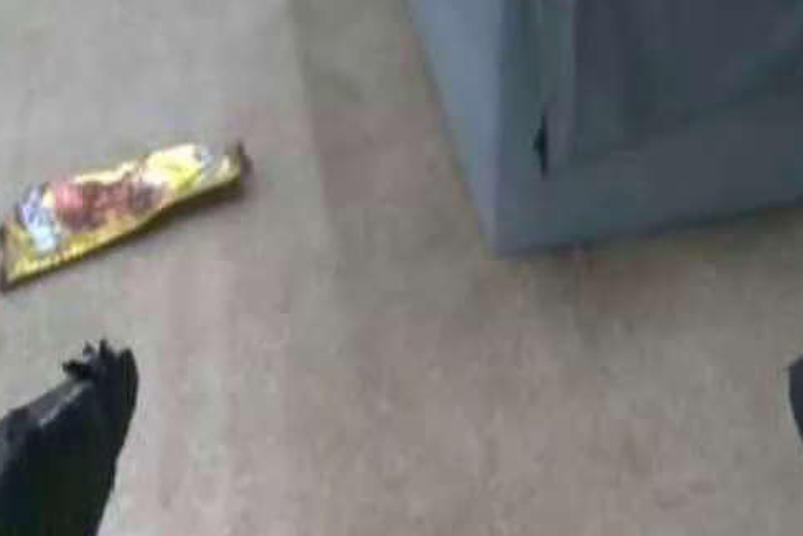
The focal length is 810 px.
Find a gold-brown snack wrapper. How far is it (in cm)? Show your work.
Location: (78, 216)
Edge pixels: (0, 246), (241, 146)
Size in pixels = sqrt((241 - 0)**2 + (246 - 146)**2) = 261 px
Real size ~ 19.7 cm
Depth = focal length * real size / size in pixels = 810 * 19.7 / 261 = 61.1 cm
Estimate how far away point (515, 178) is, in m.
0.558
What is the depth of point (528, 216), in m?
0.581
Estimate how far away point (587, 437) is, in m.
0.509
